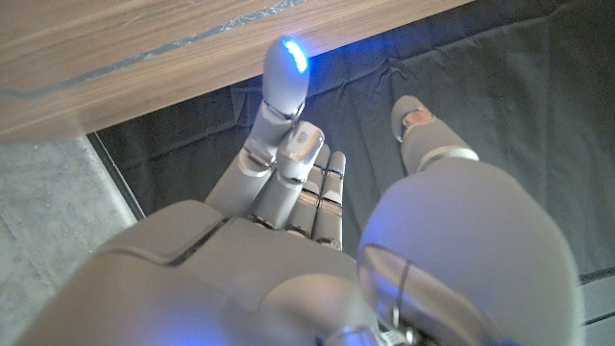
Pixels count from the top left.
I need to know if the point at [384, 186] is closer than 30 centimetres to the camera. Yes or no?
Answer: no
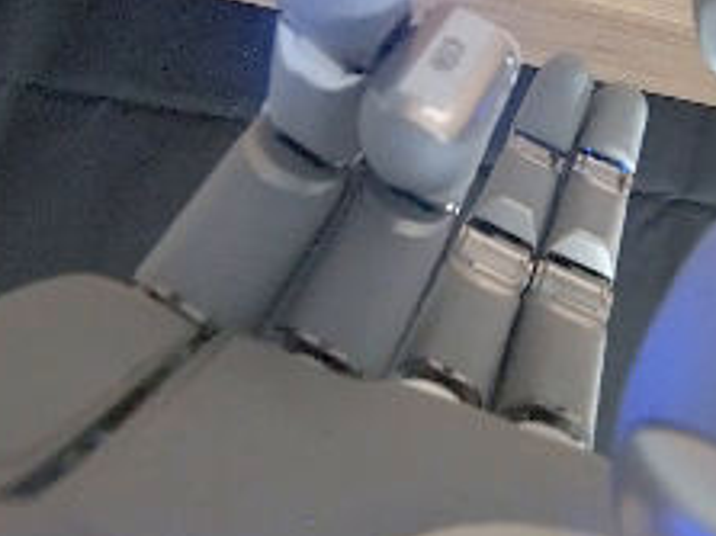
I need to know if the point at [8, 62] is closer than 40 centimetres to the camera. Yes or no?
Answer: no
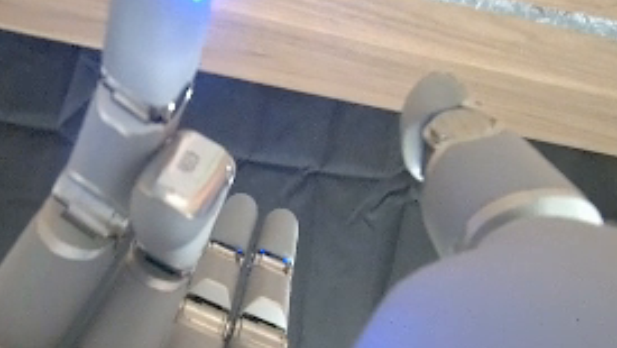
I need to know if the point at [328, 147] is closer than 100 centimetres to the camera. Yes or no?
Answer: yes
